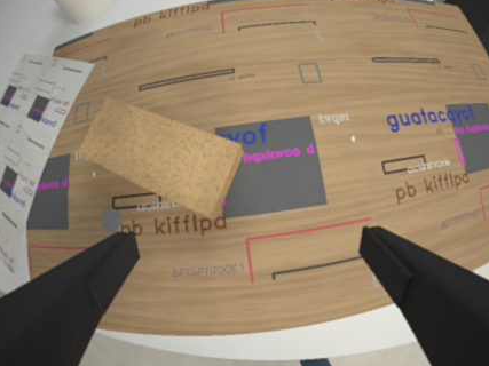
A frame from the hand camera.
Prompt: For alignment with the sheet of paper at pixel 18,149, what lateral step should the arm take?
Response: Left: 312 mm

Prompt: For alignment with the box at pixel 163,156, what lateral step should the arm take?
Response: Left: 71 mm

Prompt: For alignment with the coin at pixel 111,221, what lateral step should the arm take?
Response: Left: 132 mm

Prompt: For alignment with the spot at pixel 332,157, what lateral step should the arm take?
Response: Right: 79 mm

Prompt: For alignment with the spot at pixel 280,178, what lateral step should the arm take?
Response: Right: 29 mm

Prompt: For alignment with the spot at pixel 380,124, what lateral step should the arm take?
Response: Right: 134 mm

